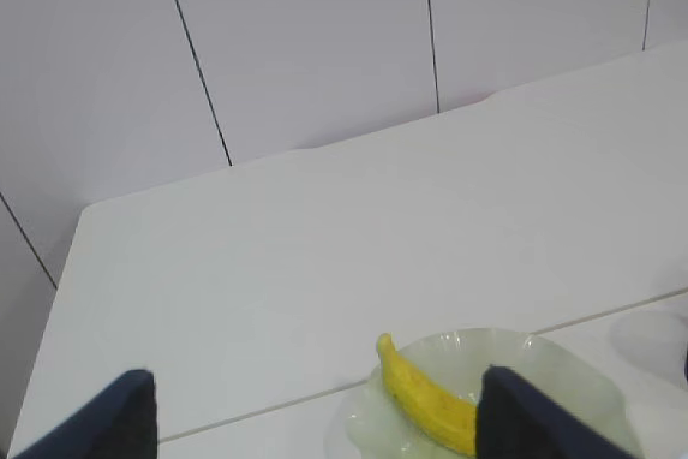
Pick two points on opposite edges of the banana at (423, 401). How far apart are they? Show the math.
Physical size ~ 3.8 cm
Endpoints: (409, 418), (437, 385)
Apparent size = sqrt((437 - 409)**2 + (418 - 385)**2) = 43 px
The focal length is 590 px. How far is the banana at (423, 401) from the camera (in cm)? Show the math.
Distance = focal length * physical size / apparent size = 590 * 3.8 / 43 = 52.1 cm
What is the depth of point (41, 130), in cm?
101.8
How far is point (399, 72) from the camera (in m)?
1.05
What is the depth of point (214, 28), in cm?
96.1
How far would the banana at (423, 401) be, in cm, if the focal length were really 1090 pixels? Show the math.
Distance = focal length * physical size / apparent size = 1090 * 3.8 / 43 = 96.3 cm
